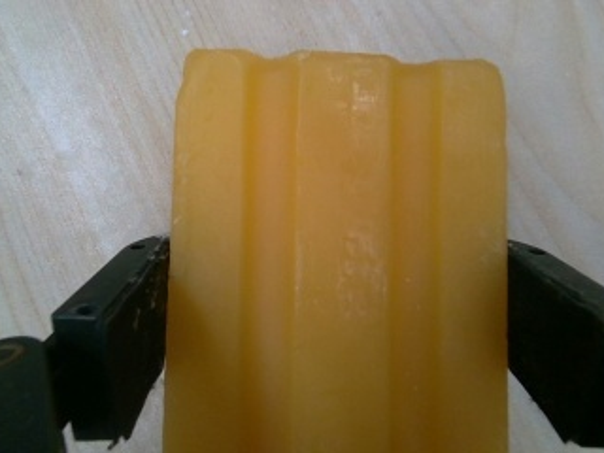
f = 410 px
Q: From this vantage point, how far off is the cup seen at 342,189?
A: 7.8 centimeters.
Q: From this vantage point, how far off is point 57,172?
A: 11.1 centimeters.
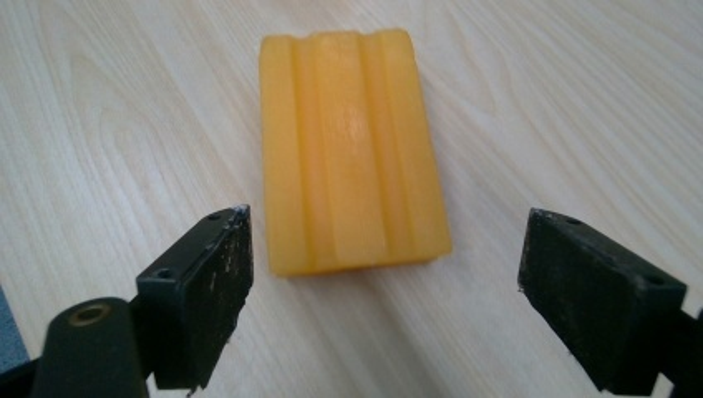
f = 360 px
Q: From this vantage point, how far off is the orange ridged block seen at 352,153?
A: 14.8 centimeters.
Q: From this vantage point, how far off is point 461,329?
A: 16.0 centimeters.
